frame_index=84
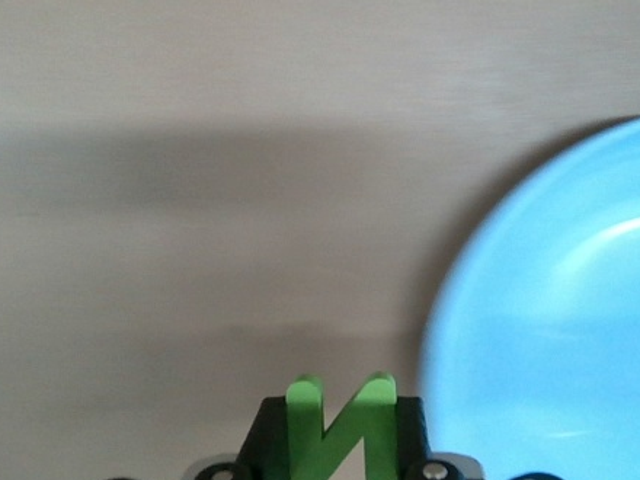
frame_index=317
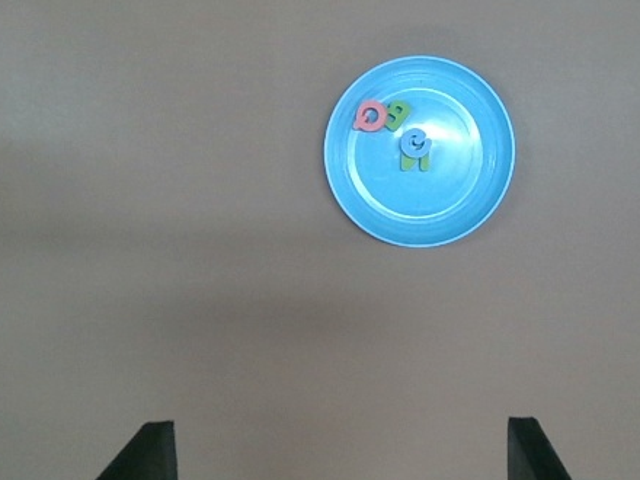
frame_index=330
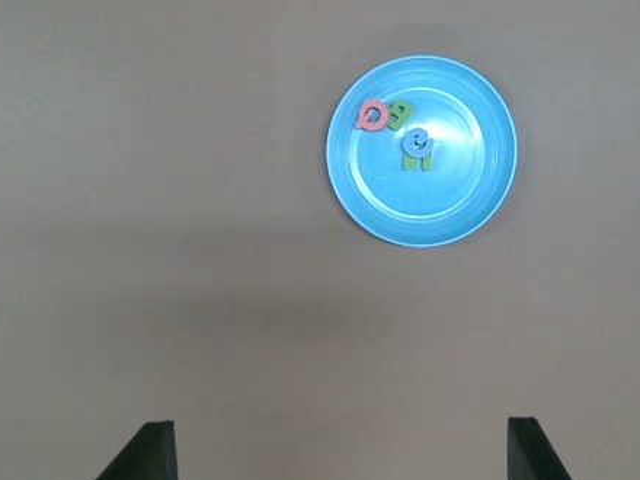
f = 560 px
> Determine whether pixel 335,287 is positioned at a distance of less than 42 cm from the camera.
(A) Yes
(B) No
B
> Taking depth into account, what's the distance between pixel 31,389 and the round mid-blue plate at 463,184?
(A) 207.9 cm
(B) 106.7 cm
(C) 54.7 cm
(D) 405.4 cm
C
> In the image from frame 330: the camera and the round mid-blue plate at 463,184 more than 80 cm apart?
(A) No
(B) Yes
A
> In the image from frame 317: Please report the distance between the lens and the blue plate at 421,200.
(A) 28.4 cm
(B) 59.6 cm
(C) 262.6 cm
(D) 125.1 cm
B
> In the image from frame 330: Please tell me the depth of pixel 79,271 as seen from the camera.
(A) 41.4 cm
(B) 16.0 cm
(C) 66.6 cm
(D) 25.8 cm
C
